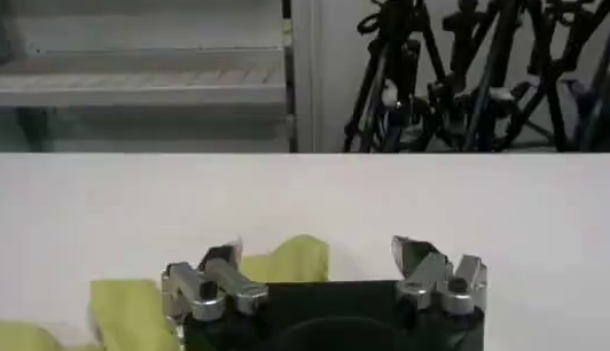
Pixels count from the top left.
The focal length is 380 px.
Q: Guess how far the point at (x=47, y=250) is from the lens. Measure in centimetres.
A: 27.9 cm
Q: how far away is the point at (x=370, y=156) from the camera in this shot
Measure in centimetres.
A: 38.8 cm
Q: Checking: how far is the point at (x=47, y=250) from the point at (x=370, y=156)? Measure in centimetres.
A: 28.8 cm
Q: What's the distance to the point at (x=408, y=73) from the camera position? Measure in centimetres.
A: 79.2 cm
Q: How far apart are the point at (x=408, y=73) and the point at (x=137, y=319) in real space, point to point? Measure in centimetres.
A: 71.5 cm
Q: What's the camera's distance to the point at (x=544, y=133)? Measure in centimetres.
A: 113.6 cm
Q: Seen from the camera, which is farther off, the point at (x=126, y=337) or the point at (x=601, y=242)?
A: the point at (x=601, y=242)
